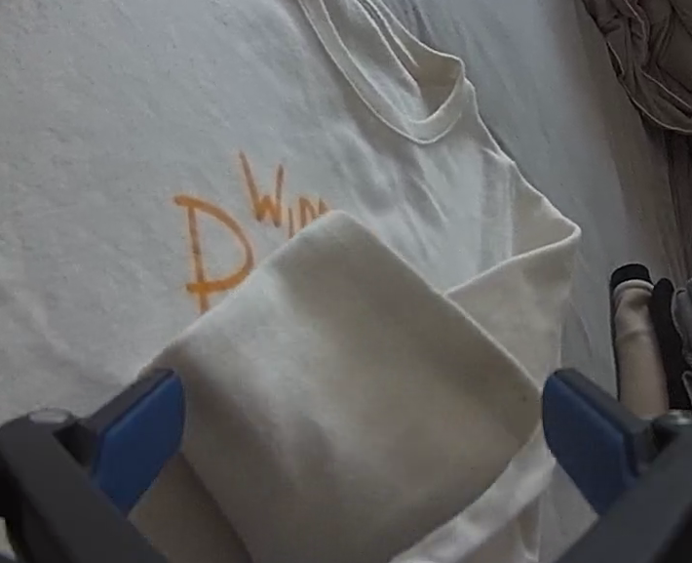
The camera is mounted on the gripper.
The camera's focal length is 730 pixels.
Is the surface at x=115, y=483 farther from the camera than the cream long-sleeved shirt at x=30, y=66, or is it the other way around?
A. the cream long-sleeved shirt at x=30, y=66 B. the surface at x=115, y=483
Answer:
A
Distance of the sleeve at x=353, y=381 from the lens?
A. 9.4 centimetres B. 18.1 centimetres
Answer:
B
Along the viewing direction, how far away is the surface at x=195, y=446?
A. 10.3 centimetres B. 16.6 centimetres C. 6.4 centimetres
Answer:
B
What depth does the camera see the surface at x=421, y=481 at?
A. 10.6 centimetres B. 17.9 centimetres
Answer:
B
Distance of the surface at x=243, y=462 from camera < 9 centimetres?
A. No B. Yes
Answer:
A
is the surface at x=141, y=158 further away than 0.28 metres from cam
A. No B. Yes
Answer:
A
